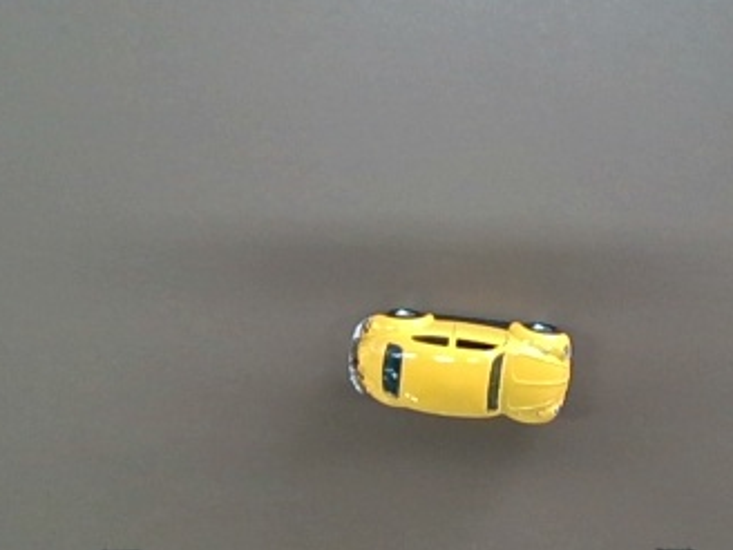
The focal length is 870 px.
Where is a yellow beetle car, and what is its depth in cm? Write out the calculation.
Position in the image: (436, 363)
Endpoints: (352, 355), (567, 377)
Apparent size = √((567 - 352)² + (377 - 355)²) = 216 px
Physical size ≈ 10.8 cm
Distance from the camera = focal length × physical size / apparent size = 870 × 10.8 / 216 = 43.5 cm
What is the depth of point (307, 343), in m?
0.45
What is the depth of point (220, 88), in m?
0.42
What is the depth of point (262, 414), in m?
0.46
